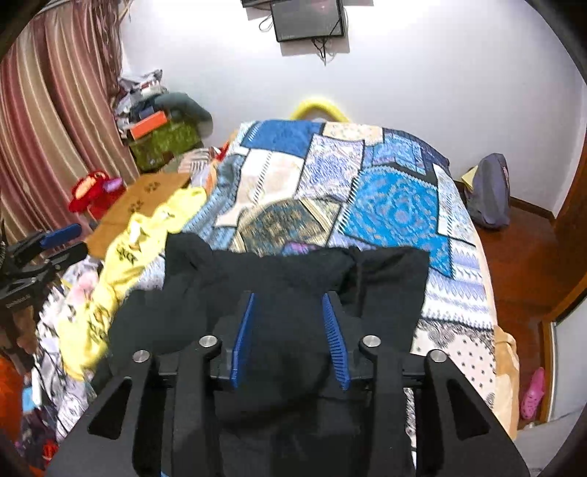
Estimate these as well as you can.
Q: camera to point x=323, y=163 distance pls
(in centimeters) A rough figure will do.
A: 62 centimeters
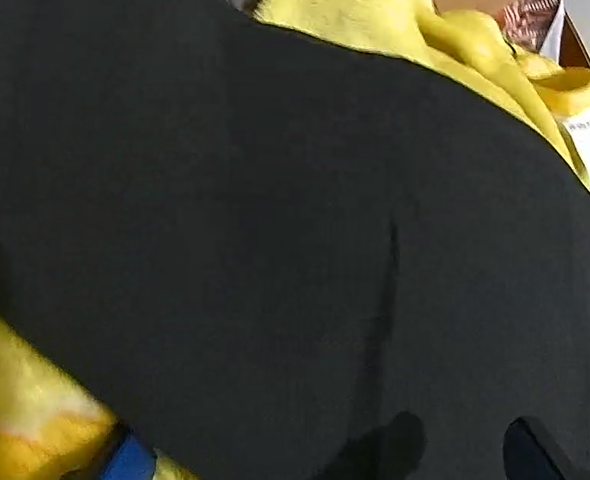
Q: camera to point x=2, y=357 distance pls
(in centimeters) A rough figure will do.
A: 9 centimeters
